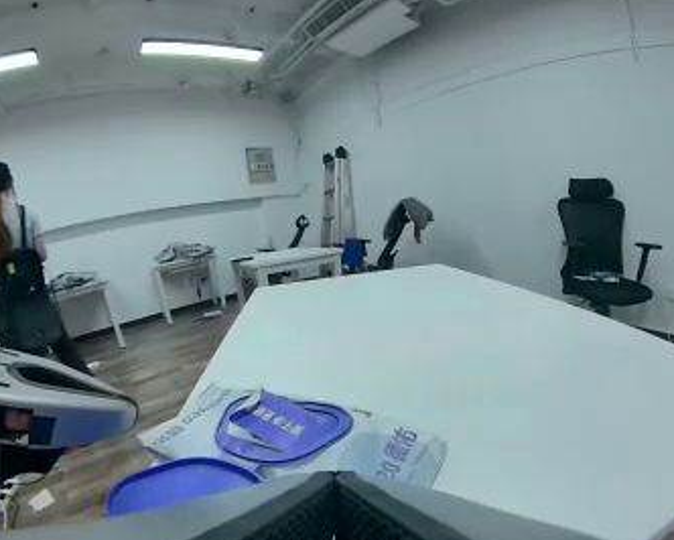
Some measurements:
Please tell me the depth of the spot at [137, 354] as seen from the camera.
8.6 feet
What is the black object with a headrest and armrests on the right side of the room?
It is an office chair.
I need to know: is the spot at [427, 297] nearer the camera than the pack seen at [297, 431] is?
no
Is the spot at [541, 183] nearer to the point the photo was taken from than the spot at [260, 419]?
no
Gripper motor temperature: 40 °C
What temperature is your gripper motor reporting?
40 °C
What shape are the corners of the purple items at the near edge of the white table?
Rounded
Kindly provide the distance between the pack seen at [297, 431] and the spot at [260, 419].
0.1 feet
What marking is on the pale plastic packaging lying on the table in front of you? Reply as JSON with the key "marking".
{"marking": "printed lettering"}
